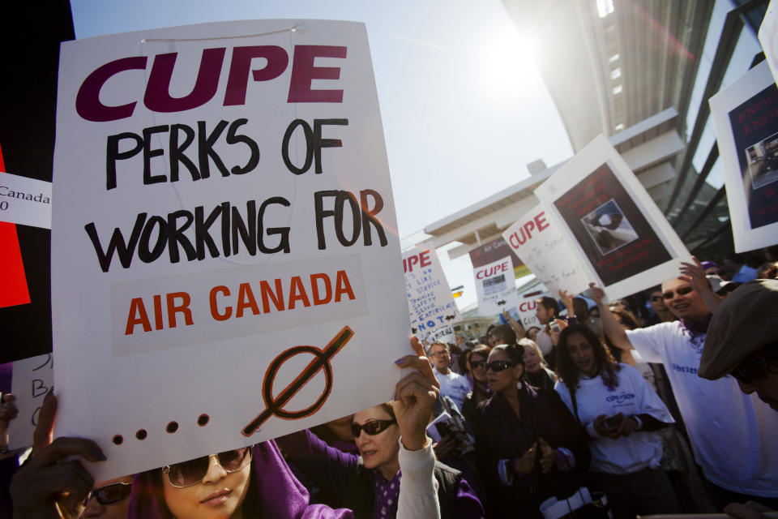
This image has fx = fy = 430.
<question>What is the true 3D distance from pixel (x=82, y=64) to the handwritten placard at (x=220, y=238) (centimetres)? Number only.</question>
<answer>39.6</answer>
<question>what is distance between pixel (x=185, y=290) and the dark sunglasses at (x=202, y=465)
Answer in centimetres. Number only.</question>
<answer>33.6</answer>
<question>Can you measure pixel (x=303, y=358) to pixel (x=2, y=160) (centimetres)? Number only.</question>
<answer>68.4</answer>
<question>Which object has the greater depth, pixel (x=2, y=160) or pixel (x=185, y=290)?</question>
<answer>pixel (x=2, y=160)</answer>
<question>From the camera, how far is the dark sunglasses at (x=202, y=465) (centimetres)? Number only.</question>
<answer>76.0</answer>
<question>distance camera the handwritten placard at (x=220, y=238)
Answer in centimetres. Number only.</question>
<answer>67.5</answer>
<question>In this photo, does pixel (x=82, y=64) lie less than 40 cm from the point the shot was taken from?</question>
<answer>No.</answer>
